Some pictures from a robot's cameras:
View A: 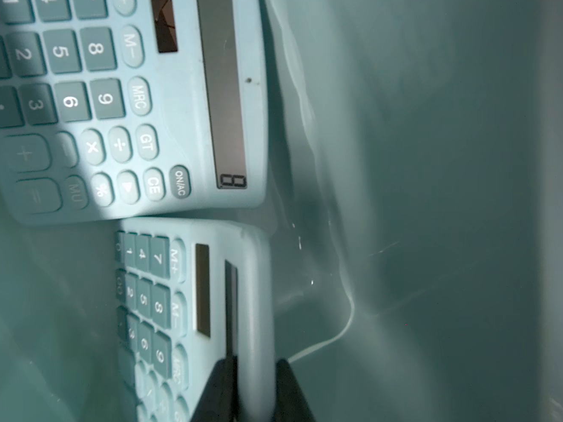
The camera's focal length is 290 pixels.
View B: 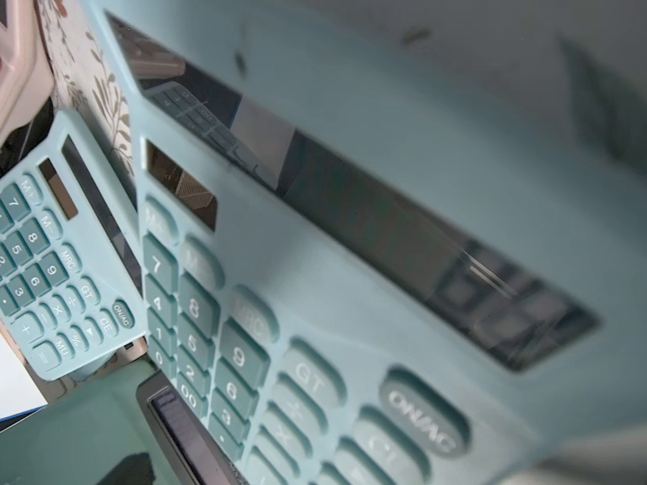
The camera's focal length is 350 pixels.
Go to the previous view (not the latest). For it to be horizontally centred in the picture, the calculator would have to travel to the right.
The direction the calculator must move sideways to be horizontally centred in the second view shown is right.
